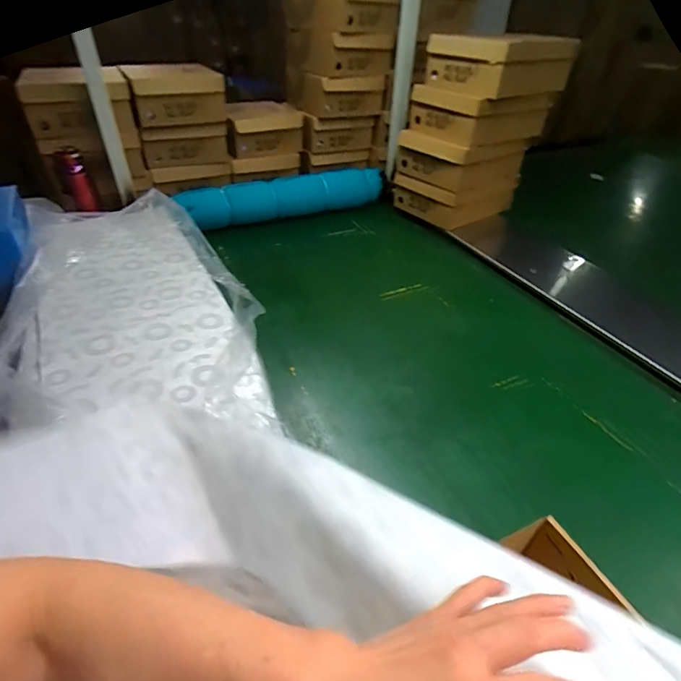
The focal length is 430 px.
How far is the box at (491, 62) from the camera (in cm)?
119.8
